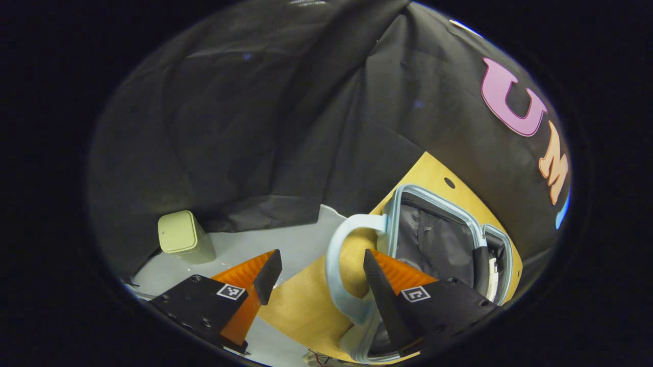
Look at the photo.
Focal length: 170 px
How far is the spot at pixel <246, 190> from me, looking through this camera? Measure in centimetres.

57.0 centimetres.

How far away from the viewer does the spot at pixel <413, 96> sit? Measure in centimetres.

44.6 centimetres.

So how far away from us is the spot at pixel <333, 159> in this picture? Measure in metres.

0.724 metres.

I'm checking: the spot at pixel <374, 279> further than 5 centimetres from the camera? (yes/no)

Yes.

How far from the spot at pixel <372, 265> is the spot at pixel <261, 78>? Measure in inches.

18.8 inches.

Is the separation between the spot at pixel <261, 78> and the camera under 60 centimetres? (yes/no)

Yes.

